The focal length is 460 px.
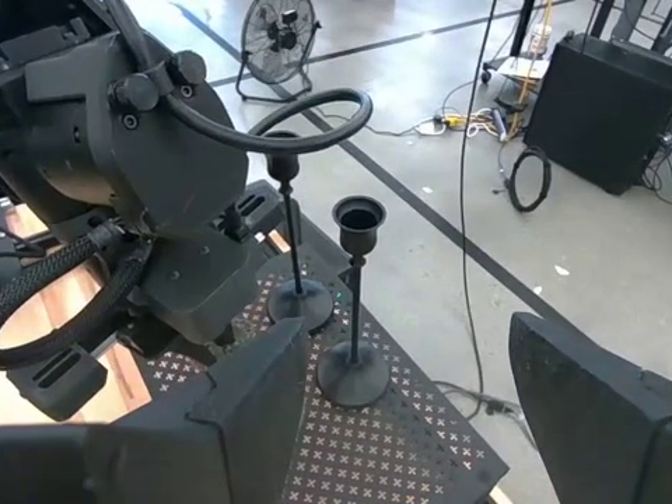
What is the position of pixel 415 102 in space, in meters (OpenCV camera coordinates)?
(0.503, -0.935, 2.822)

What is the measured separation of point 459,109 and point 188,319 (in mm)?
2818

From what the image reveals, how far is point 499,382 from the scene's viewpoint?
153.1cm

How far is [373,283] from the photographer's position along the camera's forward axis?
1.833 metres

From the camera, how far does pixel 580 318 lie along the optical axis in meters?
1.733

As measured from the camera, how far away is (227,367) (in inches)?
2.92

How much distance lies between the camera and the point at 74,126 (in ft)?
0.590

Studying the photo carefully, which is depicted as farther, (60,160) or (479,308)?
(479,308)

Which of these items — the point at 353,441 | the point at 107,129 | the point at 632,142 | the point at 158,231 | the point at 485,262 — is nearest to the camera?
the point at 107,129

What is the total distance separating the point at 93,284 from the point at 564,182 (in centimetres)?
231.9

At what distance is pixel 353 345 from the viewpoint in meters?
0.393

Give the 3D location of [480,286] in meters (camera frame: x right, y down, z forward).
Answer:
(0.602, 0.142, 1.835)

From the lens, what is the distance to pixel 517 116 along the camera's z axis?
2574 millimetres

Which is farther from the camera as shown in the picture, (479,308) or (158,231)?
(479,308)

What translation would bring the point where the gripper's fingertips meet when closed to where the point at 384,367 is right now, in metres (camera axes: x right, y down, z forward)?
(0.028, 0.090, 0.320)

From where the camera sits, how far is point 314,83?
2.932 metres

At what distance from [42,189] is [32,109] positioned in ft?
0.144

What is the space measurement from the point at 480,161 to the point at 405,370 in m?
2.206

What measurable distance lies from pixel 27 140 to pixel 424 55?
3469 mm

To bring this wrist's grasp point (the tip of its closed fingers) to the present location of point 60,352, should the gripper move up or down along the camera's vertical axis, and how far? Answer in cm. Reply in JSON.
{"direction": "down", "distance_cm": 3.4}

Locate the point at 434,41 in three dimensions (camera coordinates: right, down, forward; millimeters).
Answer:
(770, -1629, 3460)

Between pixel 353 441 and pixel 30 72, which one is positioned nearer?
pixel 30 72

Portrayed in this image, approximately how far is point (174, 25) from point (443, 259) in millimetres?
2740

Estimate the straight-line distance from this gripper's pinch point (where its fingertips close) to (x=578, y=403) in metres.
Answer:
0.041

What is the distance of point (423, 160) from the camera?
7.936 feet

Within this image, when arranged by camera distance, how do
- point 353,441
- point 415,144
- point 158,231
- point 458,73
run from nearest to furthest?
point 158,231
point 353,441
point 415,144
point 458,73

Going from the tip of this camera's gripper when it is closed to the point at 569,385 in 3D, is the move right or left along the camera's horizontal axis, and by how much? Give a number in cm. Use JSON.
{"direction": "right", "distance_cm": 2.3}
